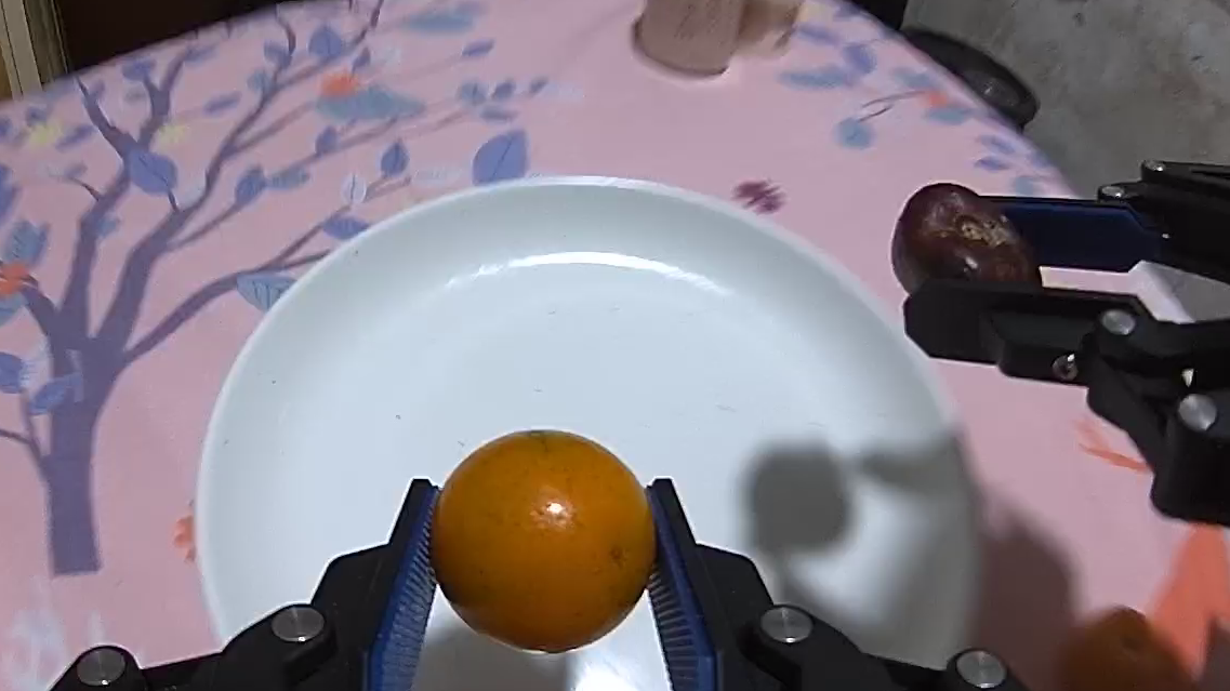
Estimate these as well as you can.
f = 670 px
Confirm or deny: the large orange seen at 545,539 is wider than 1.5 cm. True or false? true
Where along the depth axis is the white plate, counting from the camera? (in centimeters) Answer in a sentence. The depth is 26.8 cm.
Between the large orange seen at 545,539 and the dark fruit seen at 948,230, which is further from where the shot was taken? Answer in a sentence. The dark fruit is further away.
